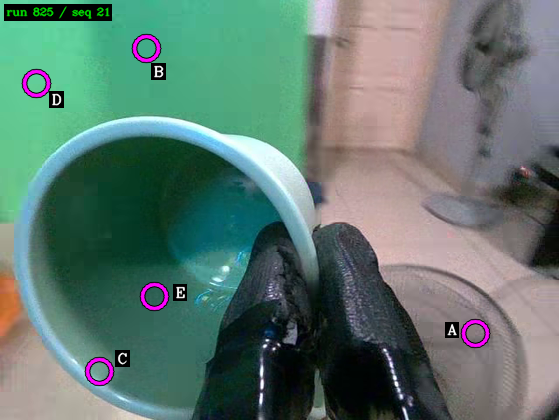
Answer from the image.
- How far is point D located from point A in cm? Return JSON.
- {"estimate_cm": 76.7}
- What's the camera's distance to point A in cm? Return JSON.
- {"estimate_cm": 64.7}
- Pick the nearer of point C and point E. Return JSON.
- {"estimate": "point C"}
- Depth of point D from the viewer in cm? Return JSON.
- {"estimate_cm": 38.5}
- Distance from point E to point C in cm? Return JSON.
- {"estimate_cm": 4.2}
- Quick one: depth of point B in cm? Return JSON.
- {"estimate_cm": 37.5}
